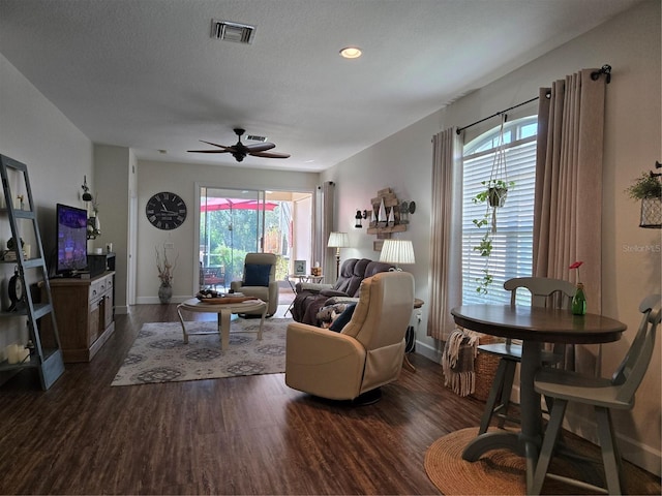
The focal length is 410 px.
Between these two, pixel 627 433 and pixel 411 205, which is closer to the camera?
pixel 627 433

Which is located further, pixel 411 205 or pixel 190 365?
pixel 411 205

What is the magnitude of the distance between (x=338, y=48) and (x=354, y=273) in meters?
3.28

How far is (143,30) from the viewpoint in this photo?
2.88m

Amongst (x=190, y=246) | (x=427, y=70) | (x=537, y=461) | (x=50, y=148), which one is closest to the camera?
(x=537, y=461)

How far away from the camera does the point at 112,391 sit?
3.31 metres

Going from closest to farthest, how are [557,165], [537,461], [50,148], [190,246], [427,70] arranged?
[537,461] → [557,165] → [427,70] → [50,148] → [190,246]

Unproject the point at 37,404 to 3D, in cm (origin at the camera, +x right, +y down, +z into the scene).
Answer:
(-214, 115, 301)

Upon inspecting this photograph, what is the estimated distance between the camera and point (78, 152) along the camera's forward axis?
5562 mm

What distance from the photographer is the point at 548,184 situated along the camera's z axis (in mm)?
2904

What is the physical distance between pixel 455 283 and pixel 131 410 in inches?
118

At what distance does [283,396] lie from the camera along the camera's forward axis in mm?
3273

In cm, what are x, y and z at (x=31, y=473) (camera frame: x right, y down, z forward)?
(-154, 116, 212)

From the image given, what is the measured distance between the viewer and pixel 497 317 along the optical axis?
2156mm

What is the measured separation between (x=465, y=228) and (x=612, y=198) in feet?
5.17

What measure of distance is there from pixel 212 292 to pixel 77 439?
8.35 feet

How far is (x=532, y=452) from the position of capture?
217cm

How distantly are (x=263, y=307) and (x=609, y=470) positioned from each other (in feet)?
12.5

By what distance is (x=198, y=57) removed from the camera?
3.28m

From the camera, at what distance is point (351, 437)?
2.60 meters

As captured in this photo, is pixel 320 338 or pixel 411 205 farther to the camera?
pixel 411 205

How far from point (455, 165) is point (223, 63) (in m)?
2.33

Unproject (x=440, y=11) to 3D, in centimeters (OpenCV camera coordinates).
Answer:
(68, -147, 256)
